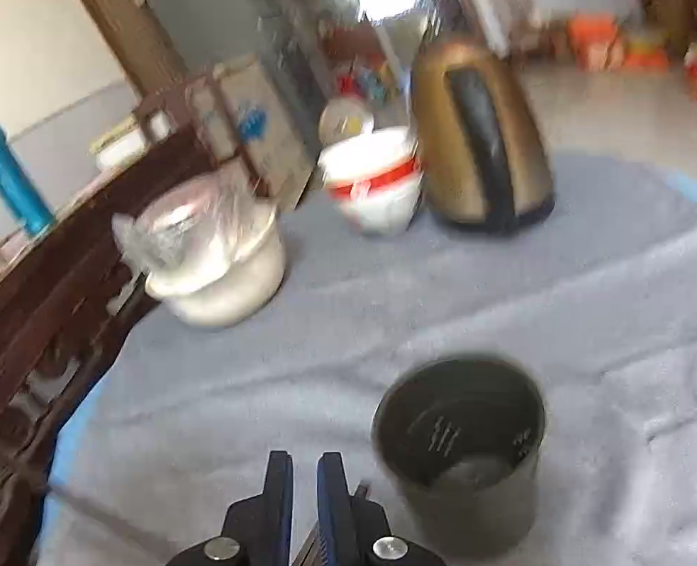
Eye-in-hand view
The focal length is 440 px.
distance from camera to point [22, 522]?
~37.1 cm

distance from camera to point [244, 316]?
~52.1 cm

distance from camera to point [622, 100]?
~237.6 cm

